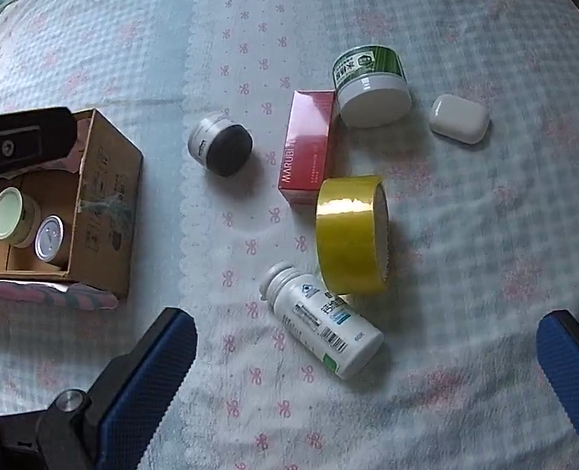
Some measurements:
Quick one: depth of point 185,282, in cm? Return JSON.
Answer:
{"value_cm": 39.2}
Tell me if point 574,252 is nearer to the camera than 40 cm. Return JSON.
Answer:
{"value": true}
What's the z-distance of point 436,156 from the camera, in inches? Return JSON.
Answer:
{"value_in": 14.3}
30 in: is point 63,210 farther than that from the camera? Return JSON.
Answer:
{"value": false}
